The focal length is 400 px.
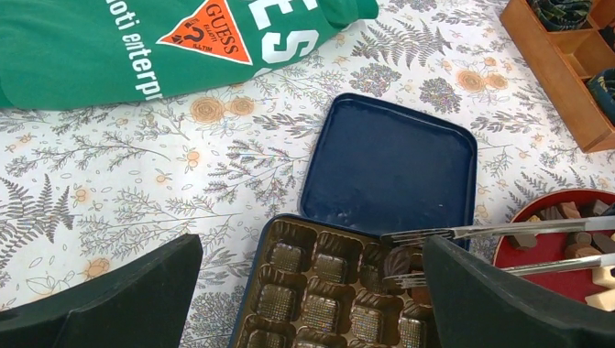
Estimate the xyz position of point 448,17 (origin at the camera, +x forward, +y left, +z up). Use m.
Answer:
(0.613, -0.219, 0.241)

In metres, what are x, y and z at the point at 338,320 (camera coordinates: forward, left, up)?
(0.361, -0.029, -0.137)

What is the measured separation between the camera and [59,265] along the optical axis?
36.3cm

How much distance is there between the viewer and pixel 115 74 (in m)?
0.430

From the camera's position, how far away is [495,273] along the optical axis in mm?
101

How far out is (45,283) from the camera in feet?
1.161

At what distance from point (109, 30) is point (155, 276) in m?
0.424

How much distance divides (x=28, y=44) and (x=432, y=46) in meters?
0.498

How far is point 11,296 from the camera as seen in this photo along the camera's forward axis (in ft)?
1.133

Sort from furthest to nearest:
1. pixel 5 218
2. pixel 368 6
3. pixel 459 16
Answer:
pixel 459 16
pixel 368 6
pixel 5 218

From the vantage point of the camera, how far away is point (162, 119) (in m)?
0.457

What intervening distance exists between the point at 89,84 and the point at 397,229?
1.190 feet

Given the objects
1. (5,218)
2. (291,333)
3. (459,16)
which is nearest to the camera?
(291,333)

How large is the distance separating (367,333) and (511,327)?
30.3cm

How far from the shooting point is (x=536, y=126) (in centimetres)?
52.0

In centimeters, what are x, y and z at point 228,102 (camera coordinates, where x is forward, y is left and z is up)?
(48.0, 9.4, 8.6)

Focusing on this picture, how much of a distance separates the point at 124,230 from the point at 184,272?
0.958ft

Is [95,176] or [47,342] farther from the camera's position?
[95,176]

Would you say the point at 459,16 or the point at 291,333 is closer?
the point at 291,333

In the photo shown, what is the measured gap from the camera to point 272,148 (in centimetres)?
45.3

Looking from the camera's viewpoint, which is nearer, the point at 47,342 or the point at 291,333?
the point at 47,342

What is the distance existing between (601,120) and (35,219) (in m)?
0.643

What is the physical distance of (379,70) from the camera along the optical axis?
1.762 ft
